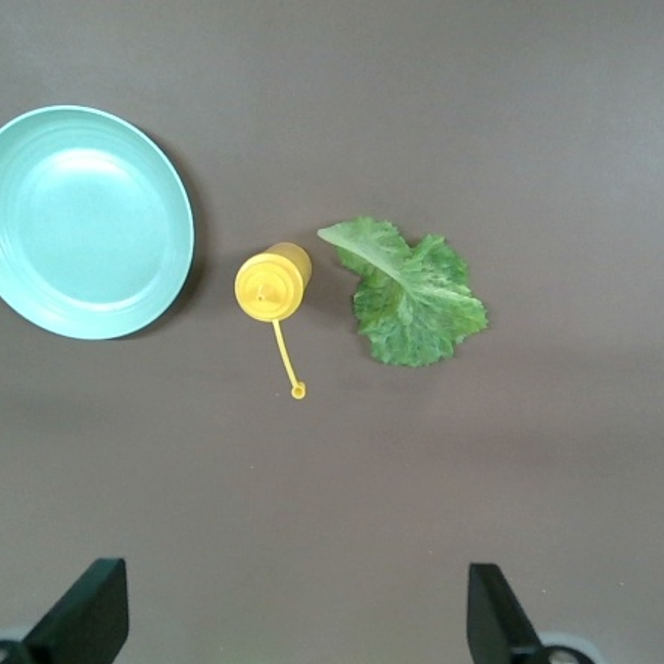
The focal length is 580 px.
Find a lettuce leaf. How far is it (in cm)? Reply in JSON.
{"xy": [411, 289], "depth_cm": 52.4}
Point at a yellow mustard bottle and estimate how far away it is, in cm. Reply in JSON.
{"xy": [271, 283], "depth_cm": 39.1}
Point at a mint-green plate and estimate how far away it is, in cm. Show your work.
Location: (80, 222)
Edge pixels: (3, 300), (156, 146)
Size in pixels = sqrt((156 - 3)^2 + (300 - 146)^2) = 217 px
Physical size: about 19.8 cm
Distance from the camera = focal length * physical size / size in pixels = 580 * 19.8 / 217 = 52.9 cm
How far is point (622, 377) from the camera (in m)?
0.565
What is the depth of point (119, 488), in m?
0.603
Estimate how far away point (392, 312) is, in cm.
53.2
